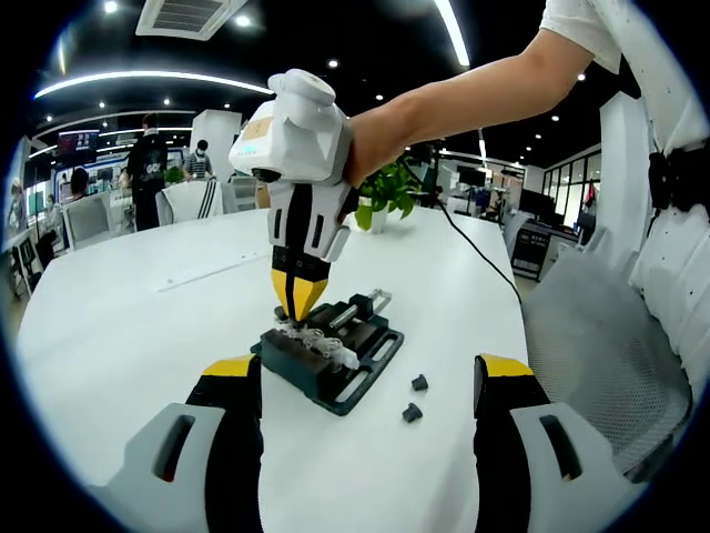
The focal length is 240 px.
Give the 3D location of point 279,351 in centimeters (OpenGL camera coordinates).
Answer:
(-8.0, -9.0, -20.1)

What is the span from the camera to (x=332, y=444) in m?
0.150

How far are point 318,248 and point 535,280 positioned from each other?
3.160 m

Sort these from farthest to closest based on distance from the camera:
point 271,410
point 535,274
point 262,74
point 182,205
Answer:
point 262,74, point 535,274, point 182,205, point 271,410

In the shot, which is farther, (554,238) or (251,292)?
(554,238)

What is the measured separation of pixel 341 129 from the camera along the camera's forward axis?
6.02 inches

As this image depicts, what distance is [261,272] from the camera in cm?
45.6

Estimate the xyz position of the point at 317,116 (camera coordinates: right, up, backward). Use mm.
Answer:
(-27, 86, -122)

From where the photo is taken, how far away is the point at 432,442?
15.4 centimetres

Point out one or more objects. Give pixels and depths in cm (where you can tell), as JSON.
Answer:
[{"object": "office chair", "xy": [622, 365]}, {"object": "vise", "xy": [333, 384], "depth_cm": 20.1}, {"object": "stoppers", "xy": [409, 412], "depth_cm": 17.9}]

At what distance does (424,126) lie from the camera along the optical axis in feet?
0.579

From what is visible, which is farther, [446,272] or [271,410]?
[446,272]

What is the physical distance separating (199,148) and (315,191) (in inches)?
180.11

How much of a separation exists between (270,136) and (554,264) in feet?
1.700

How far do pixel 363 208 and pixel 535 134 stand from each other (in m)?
6.069

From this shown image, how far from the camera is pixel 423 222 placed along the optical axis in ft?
3.948

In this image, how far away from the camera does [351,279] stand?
0.476 metres

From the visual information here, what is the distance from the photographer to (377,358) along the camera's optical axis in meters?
0.263
